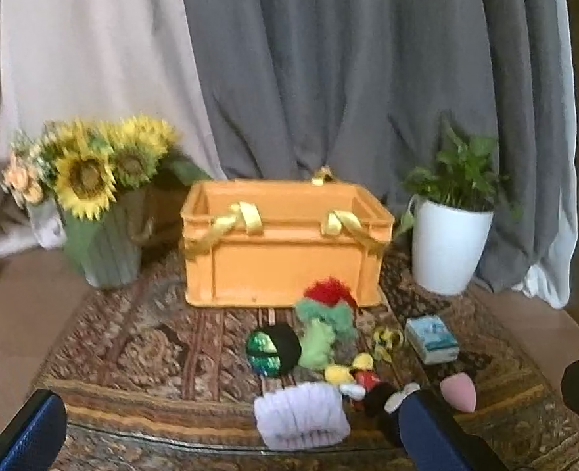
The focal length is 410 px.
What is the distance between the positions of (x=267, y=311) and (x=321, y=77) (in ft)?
1.348

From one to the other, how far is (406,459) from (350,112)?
521 mm

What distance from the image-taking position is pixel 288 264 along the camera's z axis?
0.564m

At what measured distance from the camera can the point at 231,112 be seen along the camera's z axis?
69.7 centimetres

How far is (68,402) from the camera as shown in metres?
0.368

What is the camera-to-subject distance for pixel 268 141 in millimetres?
696

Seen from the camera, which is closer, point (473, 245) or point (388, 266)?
point (473, 245)

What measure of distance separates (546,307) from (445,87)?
1.403ft

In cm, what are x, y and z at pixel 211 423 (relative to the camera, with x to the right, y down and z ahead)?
(-7.6, 18.9, 37.2)

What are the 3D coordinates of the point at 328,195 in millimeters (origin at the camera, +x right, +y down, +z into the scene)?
(68, -71, 701)

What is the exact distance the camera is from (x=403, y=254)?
0.753 m

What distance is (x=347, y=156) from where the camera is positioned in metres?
0.694

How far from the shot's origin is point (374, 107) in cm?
65.3

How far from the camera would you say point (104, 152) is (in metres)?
0.468

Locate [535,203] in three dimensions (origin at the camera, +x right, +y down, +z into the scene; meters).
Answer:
(0.421, -0.064, 0.596)

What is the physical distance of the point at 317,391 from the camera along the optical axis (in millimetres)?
367

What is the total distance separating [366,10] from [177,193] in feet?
1.513

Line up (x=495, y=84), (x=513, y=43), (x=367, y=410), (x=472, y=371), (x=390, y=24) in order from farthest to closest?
1. (x=390, y=24)
2. (x=495, y=84)
3. (x=513, y=43)
4. (x=472, y=371)
5. (x=367, y=410)

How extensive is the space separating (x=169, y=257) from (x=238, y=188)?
184 millimetres

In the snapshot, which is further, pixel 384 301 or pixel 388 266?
pixel 388 266

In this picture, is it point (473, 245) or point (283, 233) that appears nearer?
point (283, 233)

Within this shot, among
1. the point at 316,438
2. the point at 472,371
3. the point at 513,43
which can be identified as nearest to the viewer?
the point at 316,438

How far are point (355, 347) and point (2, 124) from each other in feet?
2.551
